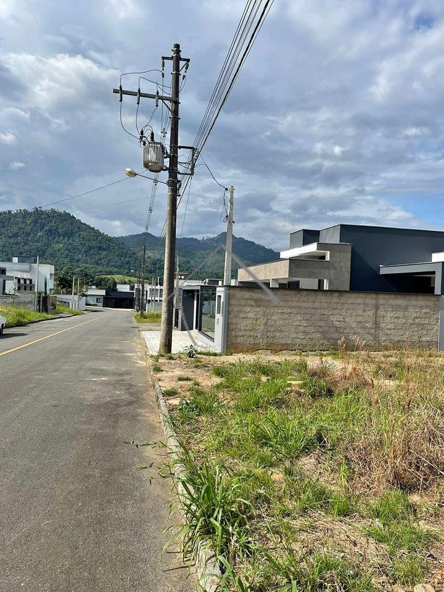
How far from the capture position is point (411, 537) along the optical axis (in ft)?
9.87

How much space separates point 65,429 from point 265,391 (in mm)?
3151

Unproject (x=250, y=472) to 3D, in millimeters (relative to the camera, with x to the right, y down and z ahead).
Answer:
(267, 1676, 4043)

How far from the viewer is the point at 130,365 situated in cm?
1332

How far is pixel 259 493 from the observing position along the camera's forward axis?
12.2 ft

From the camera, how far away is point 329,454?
14.5ft

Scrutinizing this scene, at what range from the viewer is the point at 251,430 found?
200 inches

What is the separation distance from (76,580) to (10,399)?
570cm

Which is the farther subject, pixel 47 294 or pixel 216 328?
pixel 47 294

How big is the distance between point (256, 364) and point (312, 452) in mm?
5713

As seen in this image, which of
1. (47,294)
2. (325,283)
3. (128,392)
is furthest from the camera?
(47,294)

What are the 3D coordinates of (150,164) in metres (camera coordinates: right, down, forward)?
(-2.31, -4.24, 13.75)

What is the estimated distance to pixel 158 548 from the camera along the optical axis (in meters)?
3.35

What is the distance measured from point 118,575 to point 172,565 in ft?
1.29

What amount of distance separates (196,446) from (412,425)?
2.45m

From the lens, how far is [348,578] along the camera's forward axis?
2.61 metres

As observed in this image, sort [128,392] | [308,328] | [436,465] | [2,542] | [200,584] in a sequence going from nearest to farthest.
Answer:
[200,584] < [2,542] < [436,465] < [128,392] < [308,328]

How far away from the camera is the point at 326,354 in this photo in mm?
15164

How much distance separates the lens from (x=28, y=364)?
1189 cm

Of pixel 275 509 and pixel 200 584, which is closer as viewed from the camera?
pixel 200 584

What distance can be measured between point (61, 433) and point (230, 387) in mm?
3236

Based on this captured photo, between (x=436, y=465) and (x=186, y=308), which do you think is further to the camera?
(x=186, y=308)

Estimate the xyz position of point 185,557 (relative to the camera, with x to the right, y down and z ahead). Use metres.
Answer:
(-0.28, 1.99, 3.22)
